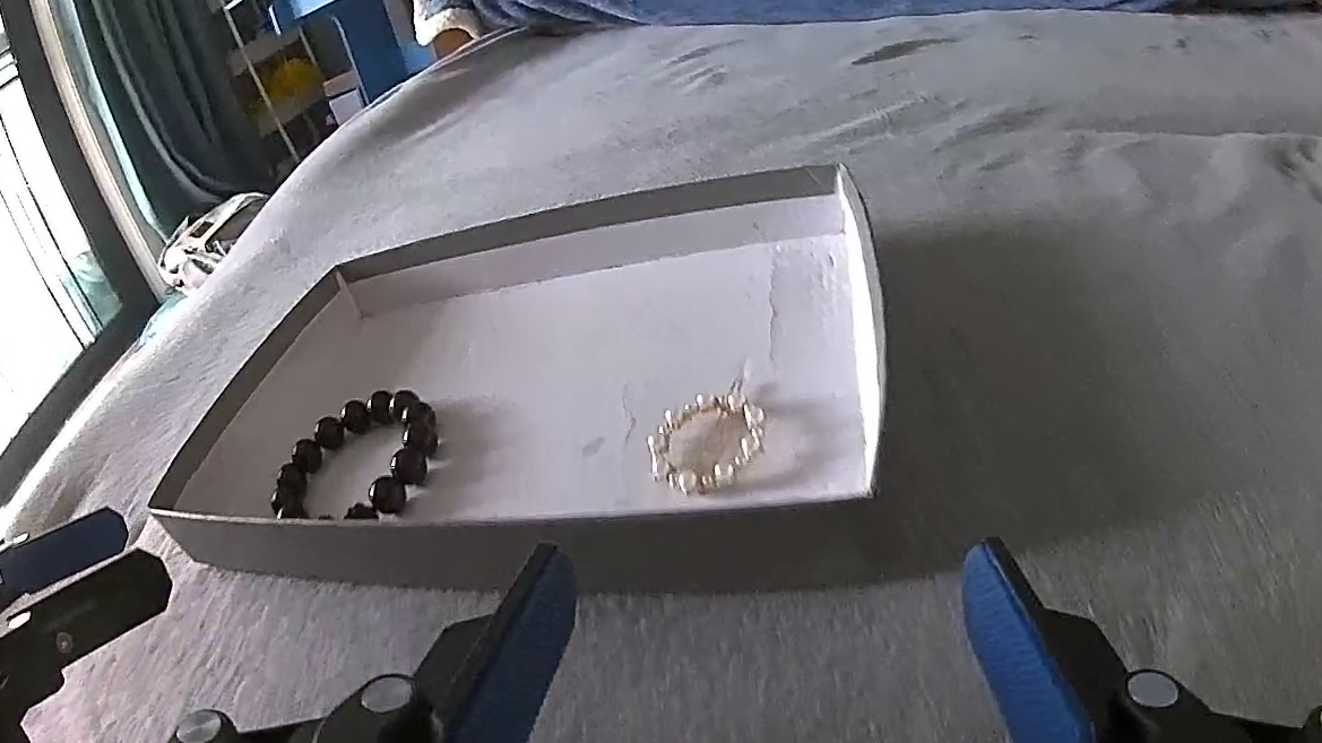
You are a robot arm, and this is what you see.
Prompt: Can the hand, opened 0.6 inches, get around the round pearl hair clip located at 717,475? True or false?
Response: false

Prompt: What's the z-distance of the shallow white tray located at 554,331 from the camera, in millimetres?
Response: Estimated at 300 millimetres.

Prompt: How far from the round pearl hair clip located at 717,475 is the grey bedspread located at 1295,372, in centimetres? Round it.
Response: 21 centimetres

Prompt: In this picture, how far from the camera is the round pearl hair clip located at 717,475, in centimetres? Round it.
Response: Around 21 centimetres.

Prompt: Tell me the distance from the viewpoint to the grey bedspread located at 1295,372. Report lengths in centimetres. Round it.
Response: About 20 centimetres from the camera.

